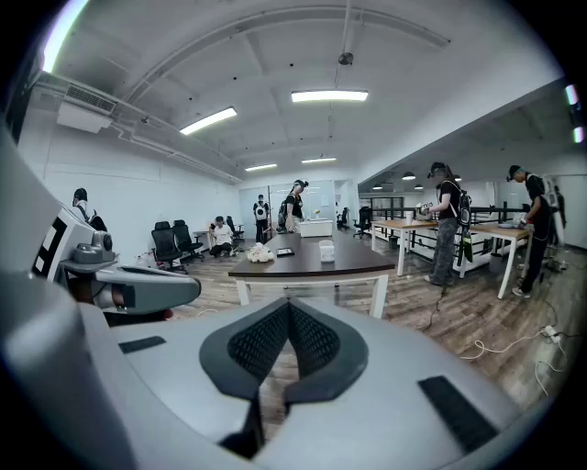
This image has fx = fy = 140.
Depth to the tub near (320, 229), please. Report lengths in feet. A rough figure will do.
Relative to the camera, the tub near (320, 229) sits at a depth of 5 ft.
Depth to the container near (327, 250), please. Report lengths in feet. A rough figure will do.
Relative to the camera, the container near (327, 250) sits at a depth of 2 ft.
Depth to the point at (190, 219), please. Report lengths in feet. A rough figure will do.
Relative to the camera, the point at (190, 219) sits at a depth of 12 ft.
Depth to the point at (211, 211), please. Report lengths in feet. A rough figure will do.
Relative to the camera, the point at (211, 211) sits at a depth of 15 ft.
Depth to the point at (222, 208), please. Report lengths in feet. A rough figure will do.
Relative to the camera, the point at (222, 208) sits at a depth of 17 ft.
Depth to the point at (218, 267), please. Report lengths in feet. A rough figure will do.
Relative to the camera, the point at (218, 267) sits at a depth of 9 ft.
